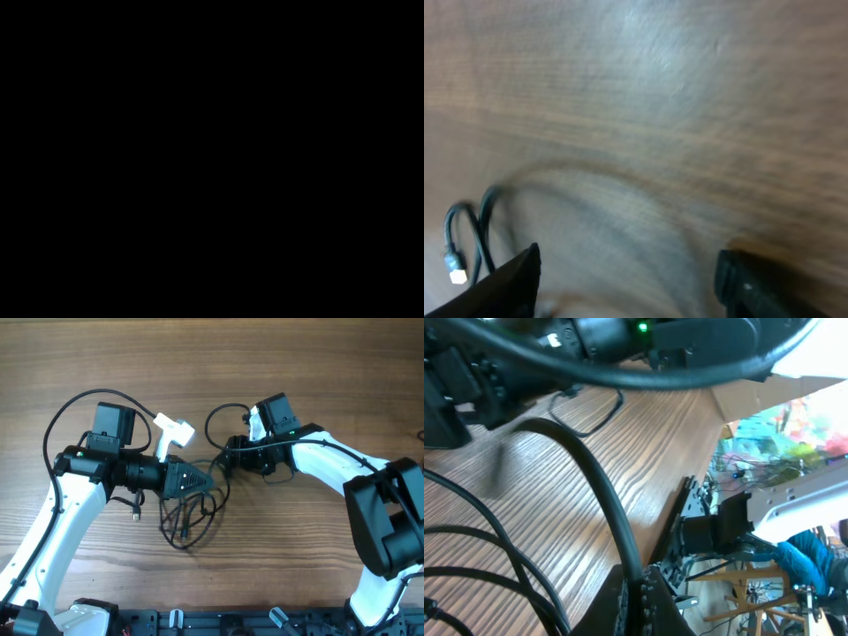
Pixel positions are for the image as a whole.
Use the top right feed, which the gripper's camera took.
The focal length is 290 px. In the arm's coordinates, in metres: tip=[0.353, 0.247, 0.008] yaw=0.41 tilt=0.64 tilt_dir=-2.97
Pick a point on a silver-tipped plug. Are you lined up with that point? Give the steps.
Silver-tipped plug: pixel (457, 270)
Spot straight below the gripper: (663, 237)
Offset right in the picture ≈ -0.213 m
Offset up in the picture ≈ -0.114 m
Picture right, in the arm's axes = (cos(yaw), sin(yaw)) = (cos(0.41), sin(0.41)) = (0.917, 0.399)
Picture up, in the arm's axes = (-sin(yaw), cos(yaw)) = (-0.399, 0.917)
Move = offset right · picture right + offset up · picture up = -0.213 · (0.917, 0.399) + (-0.114) · (-0.399, 0.917) = (-0.150, -0.190) m
Goal = tip + move = (0.353, 0.247) + (-0.150, -0.190) = (0.203, 0.057) m
Distance to move = √((-0.150)² + (-0.190)²) = 0.242 m
Lined up (within 0.02 m)? 0.242 ≥ 0.02, so no
